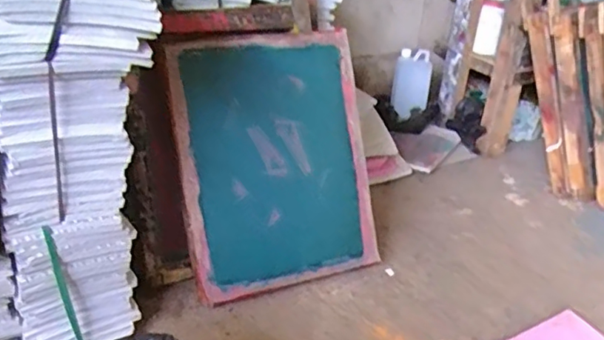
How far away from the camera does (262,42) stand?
3.293 ft

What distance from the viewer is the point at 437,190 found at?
53.61 inches

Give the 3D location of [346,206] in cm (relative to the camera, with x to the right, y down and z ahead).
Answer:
(8.5, 6.9, 107.4)

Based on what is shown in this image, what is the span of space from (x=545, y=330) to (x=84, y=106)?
31.27 inches

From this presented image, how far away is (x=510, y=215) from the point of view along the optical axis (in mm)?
1273

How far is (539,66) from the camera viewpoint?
51.25 inches

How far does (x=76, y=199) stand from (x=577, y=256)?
0.948 m

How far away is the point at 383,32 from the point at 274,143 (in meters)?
0.648

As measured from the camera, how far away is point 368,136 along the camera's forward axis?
134.1 centimetres

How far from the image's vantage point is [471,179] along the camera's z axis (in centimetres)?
140.2

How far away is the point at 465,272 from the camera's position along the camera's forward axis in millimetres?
1113

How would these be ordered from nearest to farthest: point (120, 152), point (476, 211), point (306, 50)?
1. point (120, 152)
2. point (306, 50)
3. point (476, 211)

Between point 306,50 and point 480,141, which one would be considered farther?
point 480,141

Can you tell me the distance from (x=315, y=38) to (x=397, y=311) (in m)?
0.509

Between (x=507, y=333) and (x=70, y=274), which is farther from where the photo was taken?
(x=507, y=333)

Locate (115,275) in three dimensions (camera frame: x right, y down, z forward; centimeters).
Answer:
(-27.4, 15.6, 84.0)

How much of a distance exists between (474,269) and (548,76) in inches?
19.38

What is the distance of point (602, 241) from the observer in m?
1.192

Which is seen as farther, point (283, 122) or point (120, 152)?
point (283, 122)

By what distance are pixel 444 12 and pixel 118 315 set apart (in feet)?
3.931

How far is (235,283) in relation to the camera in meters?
0.973

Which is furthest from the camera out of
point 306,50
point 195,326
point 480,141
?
point 480,141

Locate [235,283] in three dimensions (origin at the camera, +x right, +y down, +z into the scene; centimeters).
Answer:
(-11.4, 19.3, 97.2)
